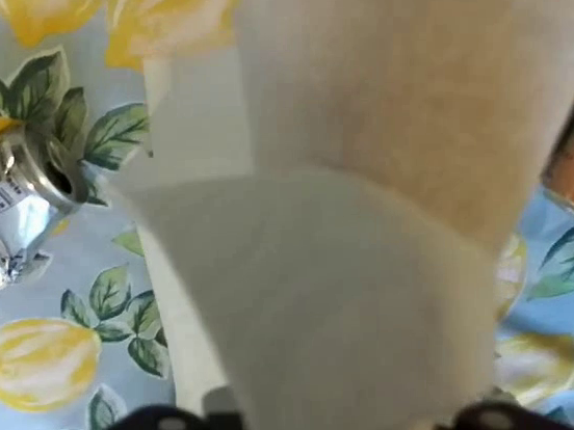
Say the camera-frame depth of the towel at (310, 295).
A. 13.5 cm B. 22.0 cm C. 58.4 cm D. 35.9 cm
A
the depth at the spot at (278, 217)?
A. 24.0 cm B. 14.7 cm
B
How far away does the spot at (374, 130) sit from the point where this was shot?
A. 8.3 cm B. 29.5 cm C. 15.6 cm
C
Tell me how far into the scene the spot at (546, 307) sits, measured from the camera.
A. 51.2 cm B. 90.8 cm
A
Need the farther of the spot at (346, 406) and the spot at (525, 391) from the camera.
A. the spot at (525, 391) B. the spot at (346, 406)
A
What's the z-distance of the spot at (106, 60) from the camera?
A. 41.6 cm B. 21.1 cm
A
